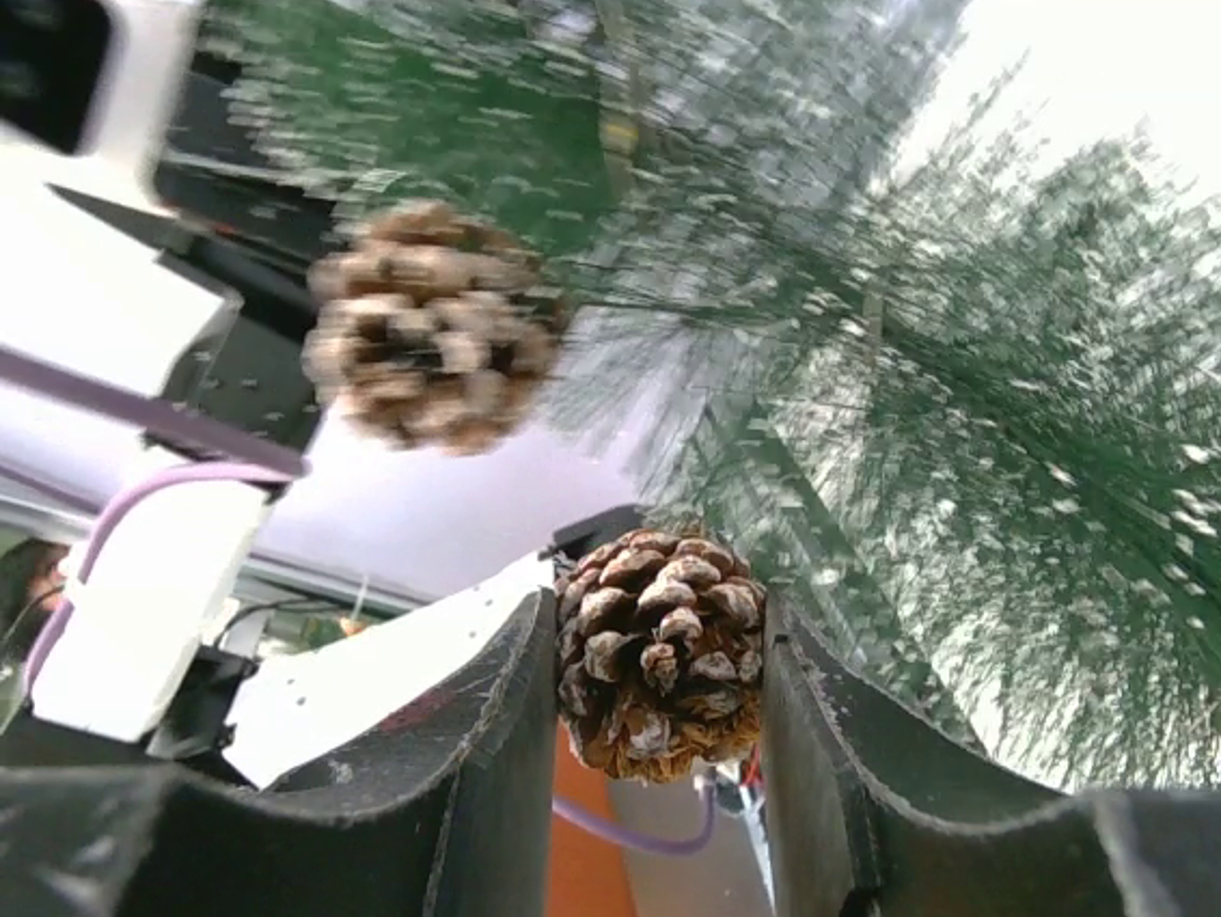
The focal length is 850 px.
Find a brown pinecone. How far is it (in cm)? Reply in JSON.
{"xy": [659, 693], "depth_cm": 13.2}
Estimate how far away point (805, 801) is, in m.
0.103
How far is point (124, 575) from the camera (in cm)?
37.6
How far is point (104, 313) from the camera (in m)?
0.612
